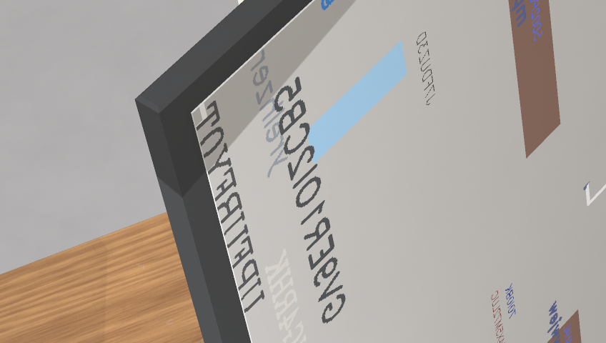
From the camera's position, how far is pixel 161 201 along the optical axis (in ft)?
7.143

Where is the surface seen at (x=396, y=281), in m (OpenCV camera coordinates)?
(0.026, 0.031, 0.701)

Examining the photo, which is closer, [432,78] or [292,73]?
[292,73]

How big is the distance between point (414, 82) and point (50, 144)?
1603 millimetres

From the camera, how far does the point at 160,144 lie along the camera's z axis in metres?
0.588

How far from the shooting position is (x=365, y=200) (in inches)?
26.26

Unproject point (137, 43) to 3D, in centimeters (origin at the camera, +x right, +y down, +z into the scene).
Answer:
(-15.5, -11.9, 230.9)

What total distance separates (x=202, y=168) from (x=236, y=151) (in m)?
0.011

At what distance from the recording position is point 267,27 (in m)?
0.596

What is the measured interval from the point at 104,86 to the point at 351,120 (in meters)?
1.649

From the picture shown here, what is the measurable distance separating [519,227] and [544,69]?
57 millimetres

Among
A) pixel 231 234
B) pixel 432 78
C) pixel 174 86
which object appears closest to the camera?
pixel 174 86

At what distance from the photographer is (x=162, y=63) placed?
7.507 feet

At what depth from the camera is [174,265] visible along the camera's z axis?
1149 mm

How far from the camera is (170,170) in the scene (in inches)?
23.38

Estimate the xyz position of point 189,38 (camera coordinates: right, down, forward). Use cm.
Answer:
(-10.6, -12.4, 230.5)

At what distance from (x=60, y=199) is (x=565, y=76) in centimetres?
150.1

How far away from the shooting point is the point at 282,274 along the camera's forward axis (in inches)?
25.62

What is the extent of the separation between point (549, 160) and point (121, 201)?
4.798 feet

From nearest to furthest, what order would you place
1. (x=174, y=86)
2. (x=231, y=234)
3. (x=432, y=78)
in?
1. (x=174, y=86)
2. (x=231, y=234)
3. (x=432, y=78)

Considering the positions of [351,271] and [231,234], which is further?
[351,271]

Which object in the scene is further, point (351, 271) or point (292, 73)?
point (351, 271)

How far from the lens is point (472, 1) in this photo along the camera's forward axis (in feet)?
2.180
